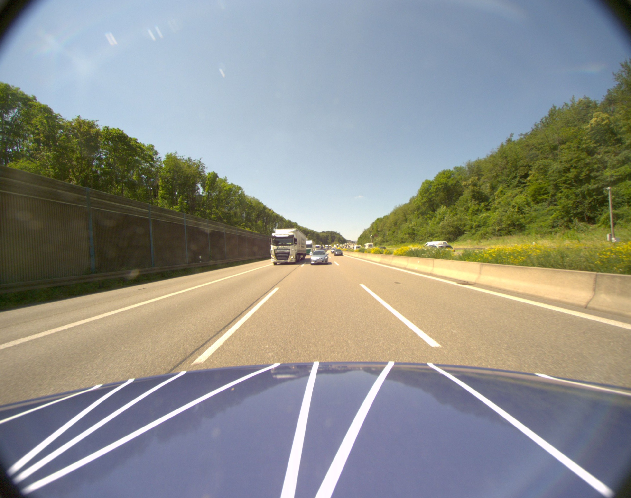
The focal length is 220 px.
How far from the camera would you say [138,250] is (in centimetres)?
1407

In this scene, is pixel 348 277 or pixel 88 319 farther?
pixel 348 277

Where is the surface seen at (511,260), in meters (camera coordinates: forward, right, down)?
(7.90, 6.93, 0.32)

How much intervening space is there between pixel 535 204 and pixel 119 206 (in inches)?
2220

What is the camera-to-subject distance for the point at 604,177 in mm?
26646

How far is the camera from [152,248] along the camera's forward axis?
1535cm

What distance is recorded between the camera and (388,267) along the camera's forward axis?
56.5ft

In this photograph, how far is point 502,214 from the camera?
131ft

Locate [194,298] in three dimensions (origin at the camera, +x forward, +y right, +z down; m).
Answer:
(8.05, -4.46, 1.71)

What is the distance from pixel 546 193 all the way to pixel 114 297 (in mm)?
58250

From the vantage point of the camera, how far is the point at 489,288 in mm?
7776

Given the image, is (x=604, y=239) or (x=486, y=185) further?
(x=486, y=185)

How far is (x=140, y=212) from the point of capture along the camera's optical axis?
47.6 feet

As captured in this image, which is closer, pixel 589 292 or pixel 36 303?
pixel 589 292

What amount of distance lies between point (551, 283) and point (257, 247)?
38127 mm

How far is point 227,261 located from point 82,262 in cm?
1328

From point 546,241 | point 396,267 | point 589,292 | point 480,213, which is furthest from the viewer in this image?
point 480,213

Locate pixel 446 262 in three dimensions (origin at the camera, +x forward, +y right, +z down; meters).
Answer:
(10.71, 6.28, 0.55)

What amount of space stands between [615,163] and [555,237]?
10321 millimetres

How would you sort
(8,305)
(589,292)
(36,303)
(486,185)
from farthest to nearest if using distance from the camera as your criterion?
(486,185) → (36,303) → (8,305) → (589,292)

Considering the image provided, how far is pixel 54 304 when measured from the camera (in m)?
8.00

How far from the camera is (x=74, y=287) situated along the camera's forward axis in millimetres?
9551

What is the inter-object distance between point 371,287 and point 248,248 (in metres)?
29.4
